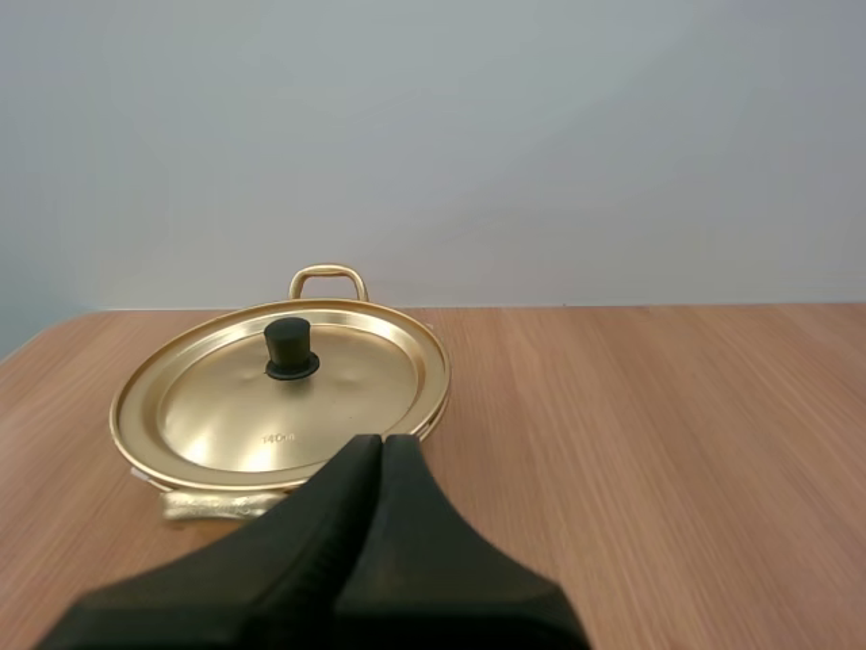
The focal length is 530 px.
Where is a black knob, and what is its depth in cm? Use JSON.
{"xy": [288, 350], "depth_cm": 25.6}
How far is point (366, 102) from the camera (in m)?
0.41
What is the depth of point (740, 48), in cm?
39.8
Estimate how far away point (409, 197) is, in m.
0.45
